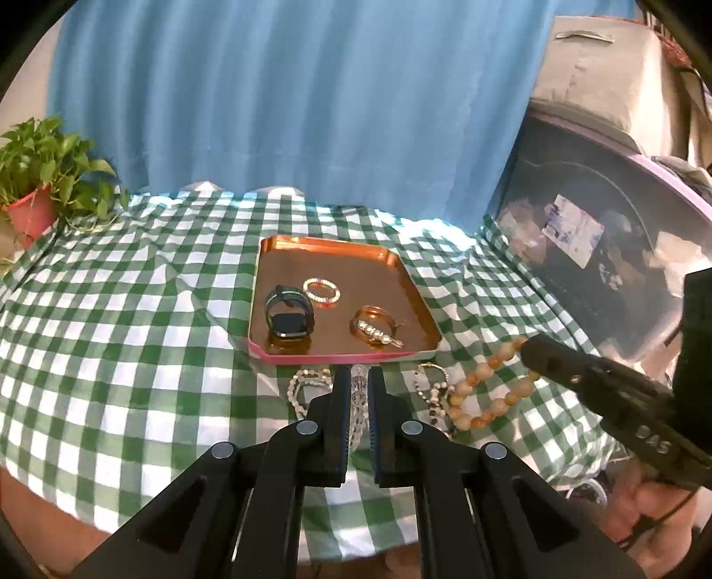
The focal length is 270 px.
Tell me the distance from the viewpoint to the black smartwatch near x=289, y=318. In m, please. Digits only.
0.329
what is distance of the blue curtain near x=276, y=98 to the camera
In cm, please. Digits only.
44.8
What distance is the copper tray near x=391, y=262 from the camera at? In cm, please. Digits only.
51.6
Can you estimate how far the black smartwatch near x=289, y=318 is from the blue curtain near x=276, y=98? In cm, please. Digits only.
47.6
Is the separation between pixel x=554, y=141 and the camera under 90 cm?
yes
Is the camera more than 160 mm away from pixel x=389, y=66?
yes
